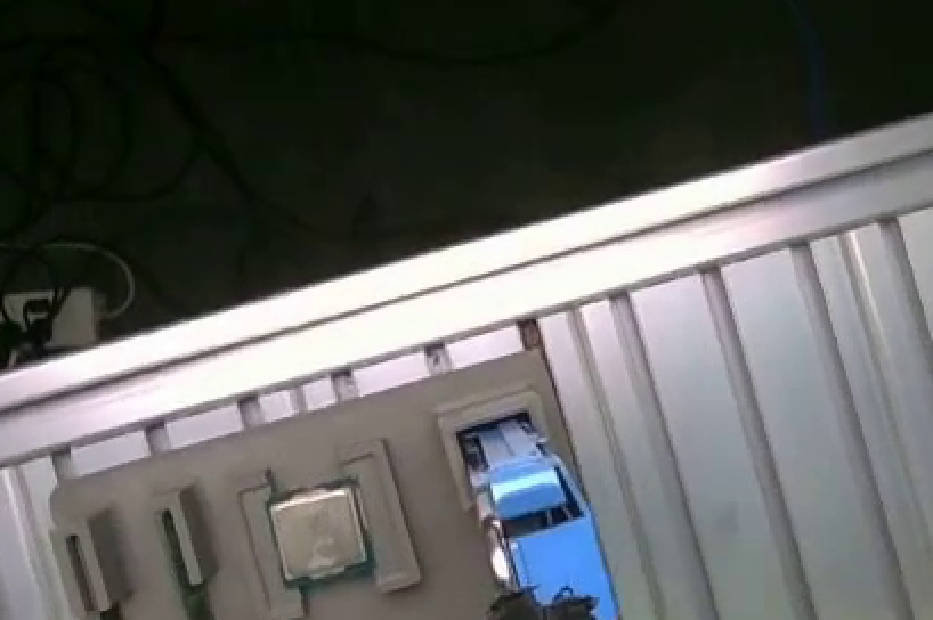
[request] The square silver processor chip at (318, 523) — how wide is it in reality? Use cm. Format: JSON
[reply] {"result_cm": 3.3}
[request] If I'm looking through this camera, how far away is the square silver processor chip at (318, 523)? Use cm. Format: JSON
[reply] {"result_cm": 34.8}
